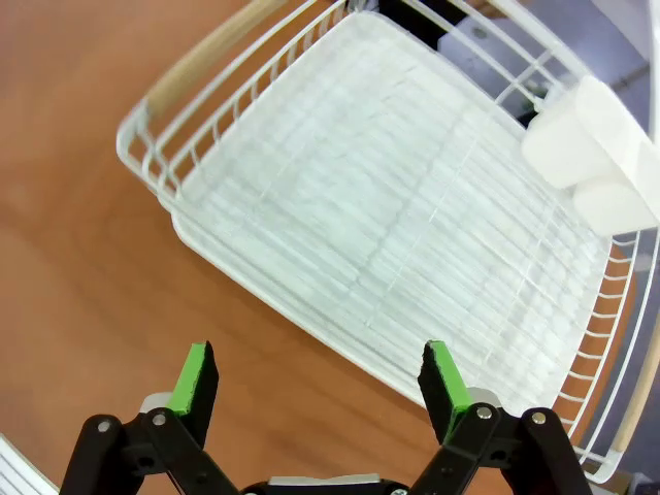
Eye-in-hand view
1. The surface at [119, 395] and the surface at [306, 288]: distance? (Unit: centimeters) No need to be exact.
Approximately 20 cm.
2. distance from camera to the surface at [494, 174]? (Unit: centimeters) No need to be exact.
Approximately 37 cm.
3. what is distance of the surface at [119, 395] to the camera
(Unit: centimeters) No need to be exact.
Approximately 28 cm.
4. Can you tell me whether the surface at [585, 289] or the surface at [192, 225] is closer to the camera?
The surface at [192, 225].
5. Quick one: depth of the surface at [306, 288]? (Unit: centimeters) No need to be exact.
Approximately 32 cm.
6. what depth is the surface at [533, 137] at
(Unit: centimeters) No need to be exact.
Approximately 33 cm.
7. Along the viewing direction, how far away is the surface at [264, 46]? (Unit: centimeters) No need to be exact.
Approximately 35 cm.
